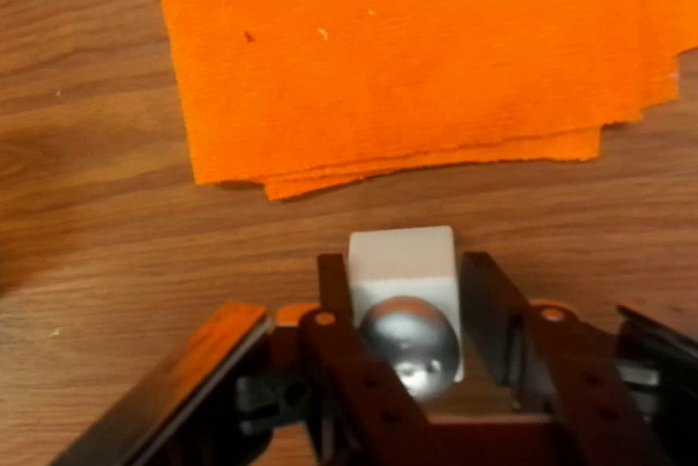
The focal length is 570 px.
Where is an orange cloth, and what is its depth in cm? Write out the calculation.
Location: (372, 60)
Opposite edges: (176, 73), (676, 73)
Apparent size = 676 - 176 = 500 px
Real size ≈ 17.0 cm
Distance = focal length · real size / apparent size = 570 · 17.0 / 500 = 19.4 cm
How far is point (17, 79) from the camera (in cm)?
25.3
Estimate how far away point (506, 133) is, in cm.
19.4
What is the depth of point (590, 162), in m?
0.19
